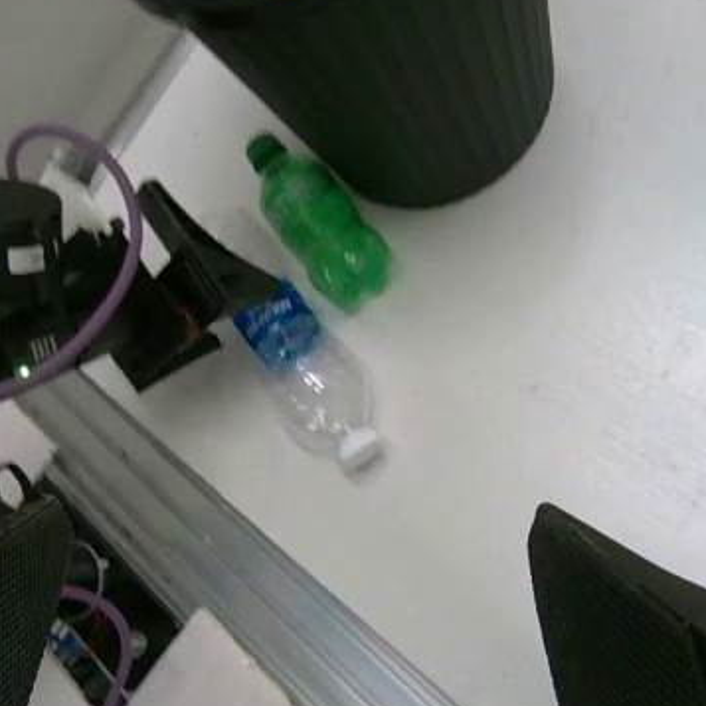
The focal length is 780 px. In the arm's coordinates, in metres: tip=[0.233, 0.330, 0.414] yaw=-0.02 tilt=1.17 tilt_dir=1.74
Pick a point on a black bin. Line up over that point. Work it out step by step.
Black bin: at (404, 60)
Spot straight below the gripper: (567, 592)
Gap right in the picture ≈ -0.041 m
Gap up in the picture ≈ 0.268 m
Picture right, in the arm's axes = (cos(yaw), sin(yaw)) = (cos(-0.02), sin(-0.02)) = (1.000, -0.020)
Picture up, in the arm's axes = (-sin(yaw), cos(yaw)) = (0.020, 1.000)
Move = gap right × picture right + gap up × picture up = -0.041 × (1.000, -0.020) + 0.268 × (0.020, 1.000) = (-0.036, 0.269) m
Target = tip + move = (0.233, 0.330) + (-0.036, 0.269) = (0.197, 0.599) m
Distance to move = √((-0.036)² + 0.269²) = 0.271 m
Lined up to begin with (within 0.02 m)? 0.271 ≥ 0.02, so no
